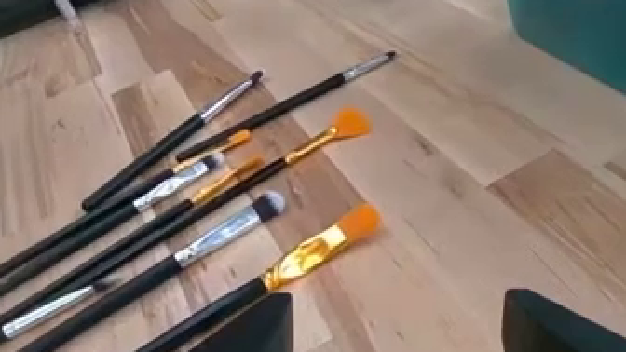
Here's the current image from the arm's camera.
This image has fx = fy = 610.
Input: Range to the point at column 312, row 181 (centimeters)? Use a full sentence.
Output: Measured from the camera, the point at column 312, row 181 is 28.9 centimeters away.
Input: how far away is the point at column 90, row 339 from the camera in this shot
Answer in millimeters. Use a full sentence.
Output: The point at column 90, row 339 appears at a camera distance of 248 millimeters.
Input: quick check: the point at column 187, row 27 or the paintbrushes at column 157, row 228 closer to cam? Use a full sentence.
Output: The point at column 187, row 27 and the paintbrushes at column 157, row 228 differ in depth, and the closer of them is the paintbrushes at column 157, row 228.
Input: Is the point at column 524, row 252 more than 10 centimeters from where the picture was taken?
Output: yes
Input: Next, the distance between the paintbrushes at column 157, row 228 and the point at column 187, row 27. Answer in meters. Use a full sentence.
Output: The 3D distance between the paintbrushes at column 157, row 228 and the point at column 187, row 27 comes to 0.244 meters.
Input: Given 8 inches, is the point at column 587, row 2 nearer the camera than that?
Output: no
